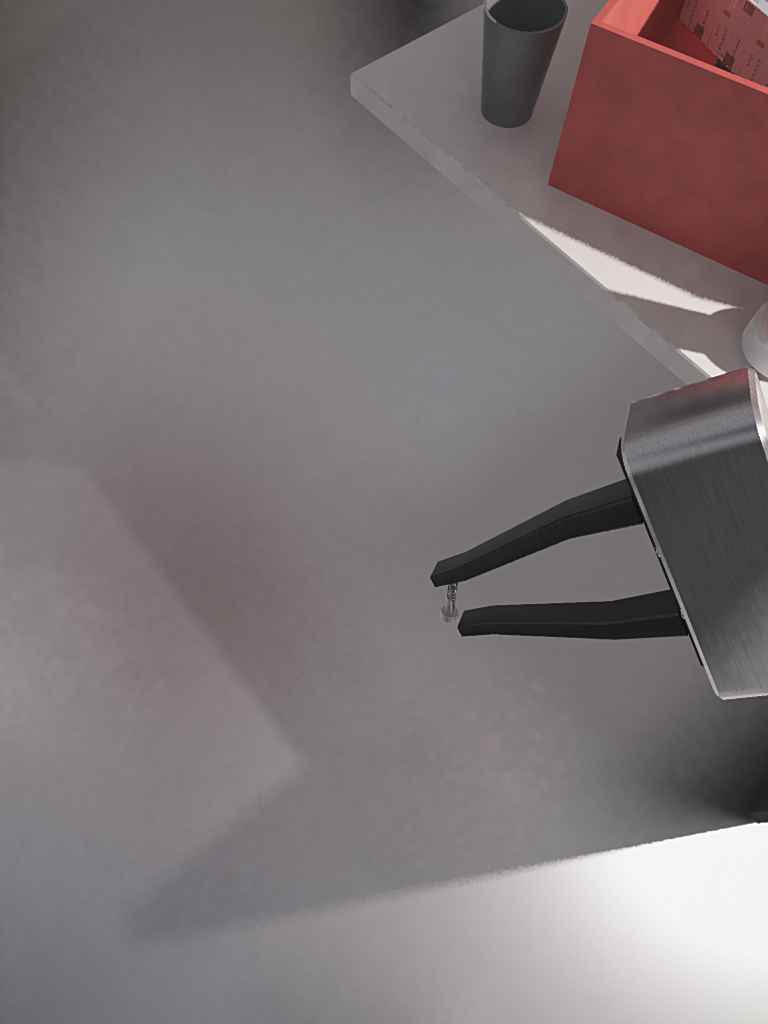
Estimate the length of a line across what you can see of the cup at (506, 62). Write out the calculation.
Physical size ≈ 6.8 cm
Opposite edges: (482, 62), (549, 64)
Apparent size = √((549 − 482)² + (64 − 62)²) = 67 px
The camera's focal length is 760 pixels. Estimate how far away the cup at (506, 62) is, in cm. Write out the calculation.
Depth = focal length × physical size ÷ apparent size = 760 × 6.8 ÷ 67 = 77.1 cm
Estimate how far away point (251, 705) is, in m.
1.21
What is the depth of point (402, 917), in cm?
109.3
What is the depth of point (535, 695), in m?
1.23
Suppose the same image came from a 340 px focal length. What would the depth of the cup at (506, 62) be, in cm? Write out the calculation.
Depth = focal length × physical size ÷ apparent size = 340 × 6.8 ÷ 67 = 34.5 cm
